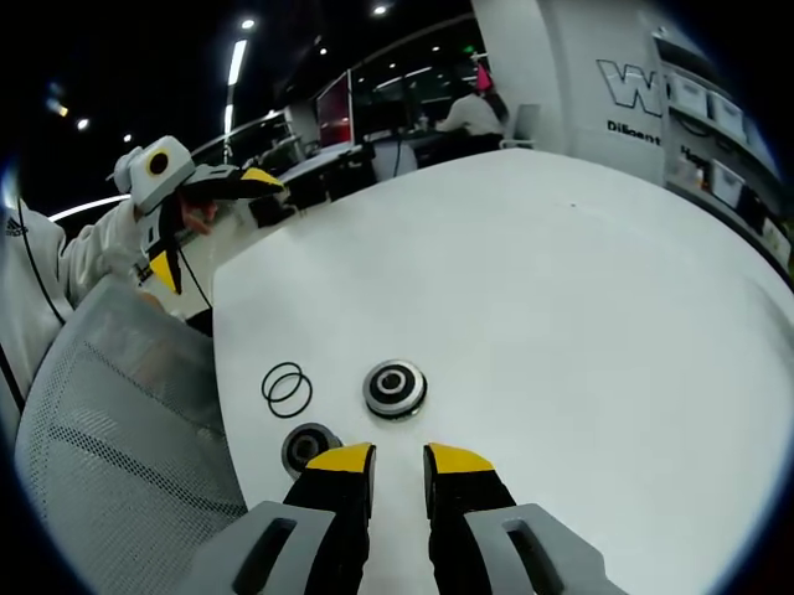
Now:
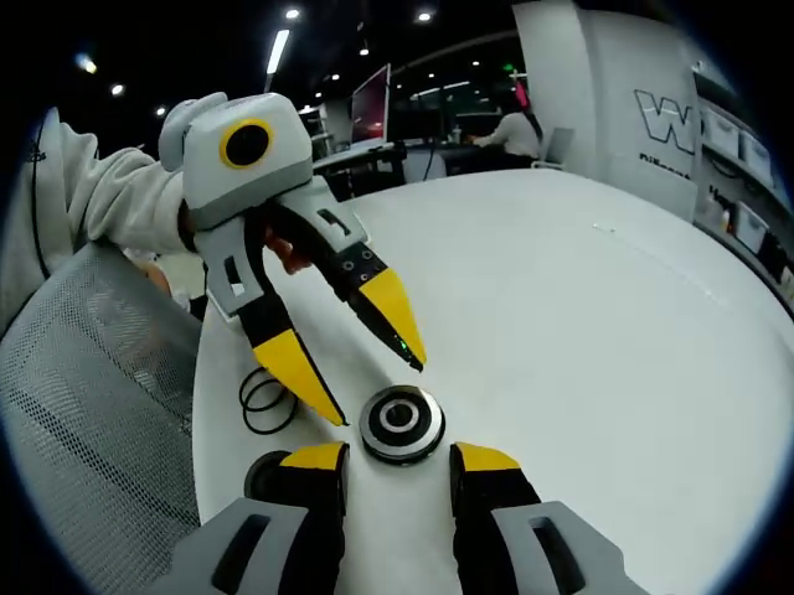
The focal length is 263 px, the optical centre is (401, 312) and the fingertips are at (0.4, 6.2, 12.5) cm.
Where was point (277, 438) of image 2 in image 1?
[299, 418]
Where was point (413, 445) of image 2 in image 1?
[403, 402]
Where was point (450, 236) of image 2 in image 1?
[423, 230]
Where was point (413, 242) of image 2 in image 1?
[390, 240]
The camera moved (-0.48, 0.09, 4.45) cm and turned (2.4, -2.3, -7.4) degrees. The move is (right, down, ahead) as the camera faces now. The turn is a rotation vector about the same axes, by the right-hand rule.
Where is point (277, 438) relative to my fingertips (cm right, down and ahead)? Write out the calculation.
Match in image 1: (299, 418)
Lens distortion: too large to triangulate
Depth: about 13.6 cm
Right of the camera: about -7.7 cm
Down from the camera: about 7.8 cm
From the fingertips = (right, down, depth) - fingertips = (-7.7, 7.8, 13.6) - (0.4, 6.2, 12.5) = (-8.1, 1.6, 1.1) cm
Between the fingers? no
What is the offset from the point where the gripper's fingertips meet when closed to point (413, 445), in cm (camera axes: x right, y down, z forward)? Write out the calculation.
Match in image 1: (403, 402)
Lens distortion: too large to triangulate
Depth: about 11.0 cm
Right of the camera: about 0.5 cm
Down from the camera: about 6.2 cm
From the fingertips = (right, down, depth) - fingertips = (0.5, 6.2, 11.0) - (0.4, 6.2, 12.5) = (0.1, 0.0, -1.5) cm
Between the fingers? yes
